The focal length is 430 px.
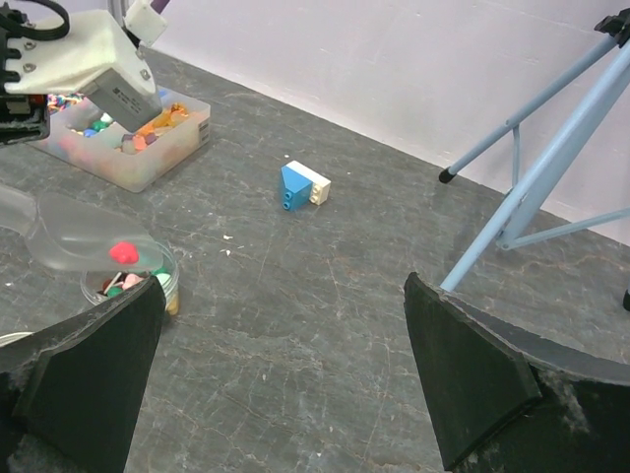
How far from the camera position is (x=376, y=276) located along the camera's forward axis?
1.642ft

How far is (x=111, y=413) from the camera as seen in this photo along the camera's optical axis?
0.334 ft

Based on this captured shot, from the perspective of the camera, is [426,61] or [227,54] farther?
[227,54]

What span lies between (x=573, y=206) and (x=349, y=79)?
1.332 ft

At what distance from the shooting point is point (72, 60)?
0.660 feet

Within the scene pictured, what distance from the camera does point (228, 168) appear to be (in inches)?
23.61

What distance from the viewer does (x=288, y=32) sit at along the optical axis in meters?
0.734

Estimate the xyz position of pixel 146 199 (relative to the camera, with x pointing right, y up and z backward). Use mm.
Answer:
(-213, 46, -523)

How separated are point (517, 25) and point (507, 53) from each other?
37 millimetres

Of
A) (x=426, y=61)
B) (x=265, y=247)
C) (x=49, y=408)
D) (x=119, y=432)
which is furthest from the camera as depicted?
(x=426, y=61)

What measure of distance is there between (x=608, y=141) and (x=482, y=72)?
0.638 ft

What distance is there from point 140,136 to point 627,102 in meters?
0.647

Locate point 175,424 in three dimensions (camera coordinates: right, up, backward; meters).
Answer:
(-0.113, -0.152, -0.336)

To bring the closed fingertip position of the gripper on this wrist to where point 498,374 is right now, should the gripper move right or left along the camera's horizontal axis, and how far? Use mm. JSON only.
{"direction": "right", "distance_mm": 47}

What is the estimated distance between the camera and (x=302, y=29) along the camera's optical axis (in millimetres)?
721

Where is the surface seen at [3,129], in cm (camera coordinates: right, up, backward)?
(-15.7, 5.4, -20.3)

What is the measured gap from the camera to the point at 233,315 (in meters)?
0.423

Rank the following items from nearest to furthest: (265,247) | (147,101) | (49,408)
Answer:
(49,408)
(147,101)
(265,247)

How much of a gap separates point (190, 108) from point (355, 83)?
28.9cm

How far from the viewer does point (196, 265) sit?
1.509ft

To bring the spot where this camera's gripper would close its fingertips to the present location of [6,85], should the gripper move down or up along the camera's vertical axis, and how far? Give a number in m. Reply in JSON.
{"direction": "up", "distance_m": 0.089}

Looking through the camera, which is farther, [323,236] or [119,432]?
[323,236]

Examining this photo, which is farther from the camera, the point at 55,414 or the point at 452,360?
the point at 452,360

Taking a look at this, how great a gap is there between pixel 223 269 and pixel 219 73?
0.520 metres

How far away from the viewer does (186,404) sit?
0.349 m

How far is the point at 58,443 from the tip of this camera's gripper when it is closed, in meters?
0.084

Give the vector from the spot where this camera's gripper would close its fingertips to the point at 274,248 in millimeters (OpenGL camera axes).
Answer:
(-37, 3, -352)
